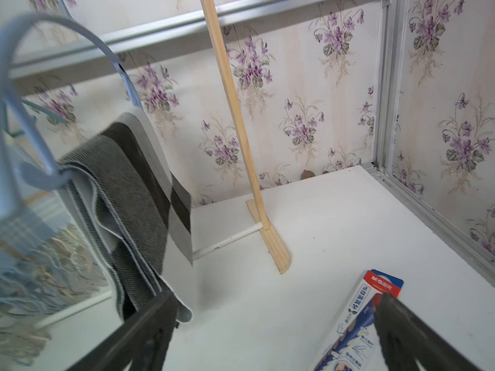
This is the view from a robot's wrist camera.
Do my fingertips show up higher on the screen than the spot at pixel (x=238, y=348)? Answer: Yes.
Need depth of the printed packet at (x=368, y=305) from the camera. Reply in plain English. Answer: Looking through the camera, the printed packet at (x=368, y=305) is about 11.2 inches away.
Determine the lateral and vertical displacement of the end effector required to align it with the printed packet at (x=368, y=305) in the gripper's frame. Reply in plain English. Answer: Pointing the fingers straight at the printed packet at (x=368, y=305) calls for a shift of 5.2 inches right and 7.0 inches down.
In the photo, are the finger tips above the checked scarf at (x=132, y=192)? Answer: No.
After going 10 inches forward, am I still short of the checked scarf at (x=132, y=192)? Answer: no
